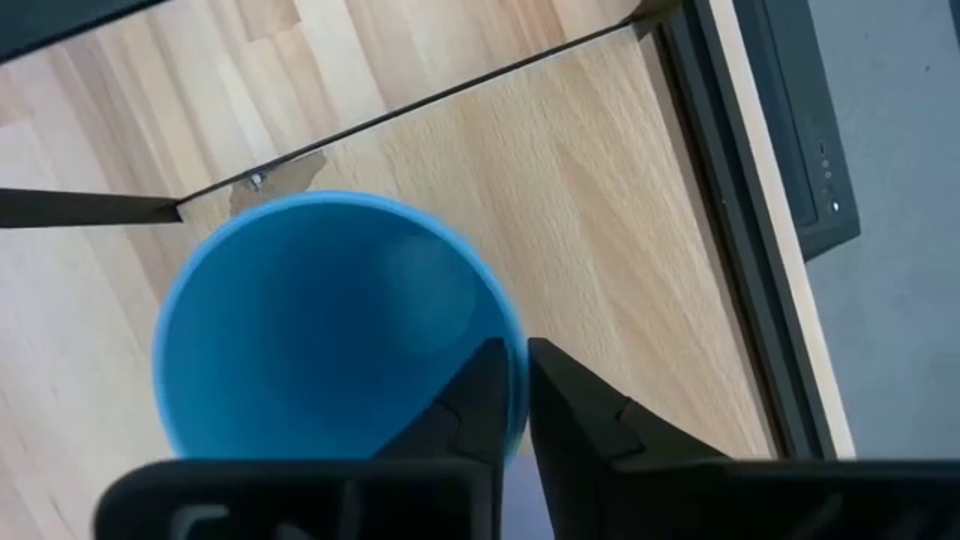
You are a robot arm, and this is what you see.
Along the tool axis, the blue cup sits beyond the tool tip by five centimetres.
